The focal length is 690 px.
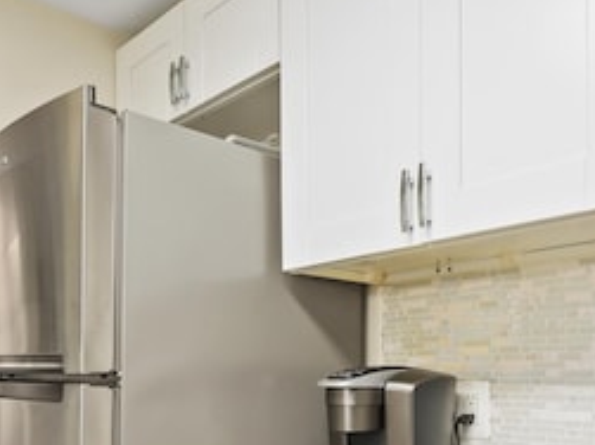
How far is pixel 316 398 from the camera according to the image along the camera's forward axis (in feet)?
5.34

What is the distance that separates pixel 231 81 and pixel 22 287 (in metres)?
0.72

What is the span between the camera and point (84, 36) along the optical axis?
2.25 m

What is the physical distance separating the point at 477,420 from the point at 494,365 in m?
0.13

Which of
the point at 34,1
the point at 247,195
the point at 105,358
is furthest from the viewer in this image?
the point at 34,1

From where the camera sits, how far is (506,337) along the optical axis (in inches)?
59.4

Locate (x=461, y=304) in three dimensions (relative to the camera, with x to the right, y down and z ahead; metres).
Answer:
(0.38, 0.20, 1.61)

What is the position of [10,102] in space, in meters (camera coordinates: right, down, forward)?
(-0.82, -0.33, 2.06)

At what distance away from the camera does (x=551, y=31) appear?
1136 mm

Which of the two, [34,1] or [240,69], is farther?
[34,1]

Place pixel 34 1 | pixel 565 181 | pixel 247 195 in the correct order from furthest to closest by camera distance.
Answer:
pixel 34 1
pixel 247 195
pixel 565 181

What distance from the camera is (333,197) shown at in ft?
4.82

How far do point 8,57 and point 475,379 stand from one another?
1581mm

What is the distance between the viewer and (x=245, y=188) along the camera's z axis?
5.23ft

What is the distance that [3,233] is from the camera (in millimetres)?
1585

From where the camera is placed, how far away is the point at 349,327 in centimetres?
176

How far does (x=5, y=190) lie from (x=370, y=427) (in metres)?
0.97

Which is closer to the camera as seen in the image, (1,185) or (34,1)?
(1,185)

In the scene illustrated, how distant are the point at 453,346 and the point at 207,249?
2.03 ft

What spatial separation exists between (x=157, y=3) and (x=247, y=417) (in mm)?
1311

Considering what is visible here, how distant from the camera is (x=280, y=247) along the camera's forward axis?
5.33 feet

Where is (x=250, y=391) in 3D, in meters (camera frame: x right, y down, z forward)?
(-0.11, 0.38, 1.49)

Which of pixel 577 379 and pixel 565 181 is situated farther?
pixel 577 379
